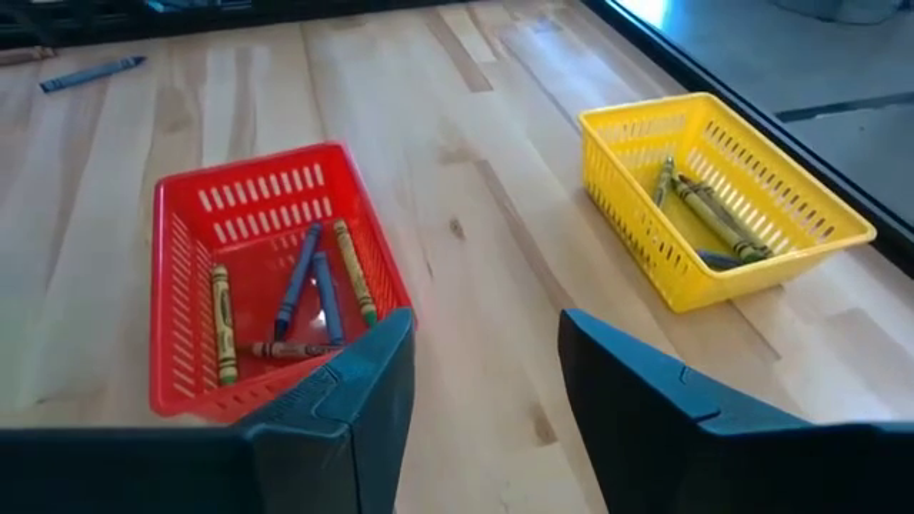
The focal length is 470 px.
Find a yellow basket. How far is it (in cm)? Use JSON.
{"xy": [687, 127], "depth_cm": 34.8}
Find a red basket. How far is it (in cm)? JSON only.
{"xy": [239, 207], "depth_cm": 29.4}
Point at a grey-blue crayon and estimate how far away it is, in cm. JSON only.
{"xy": [100, 72], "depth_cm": 45.0}
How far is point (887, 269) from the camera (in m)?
0.307
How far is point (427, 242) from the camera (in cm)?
31.6
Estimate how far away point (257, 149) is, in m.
0.379
